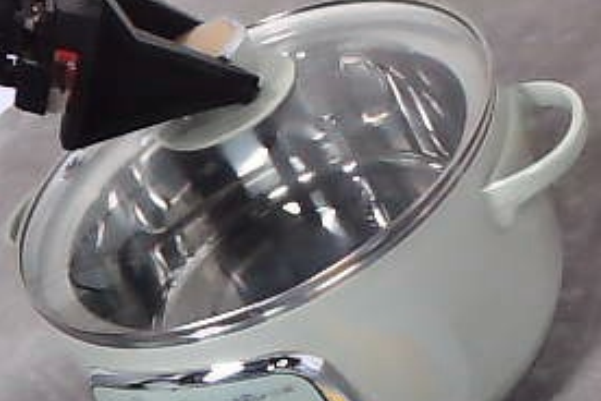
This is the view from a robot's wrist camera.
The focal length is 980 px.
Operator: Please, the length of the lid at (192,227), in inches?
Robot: 8.9 in
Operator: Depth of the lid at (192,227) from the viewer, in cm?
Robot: 53.7 cm
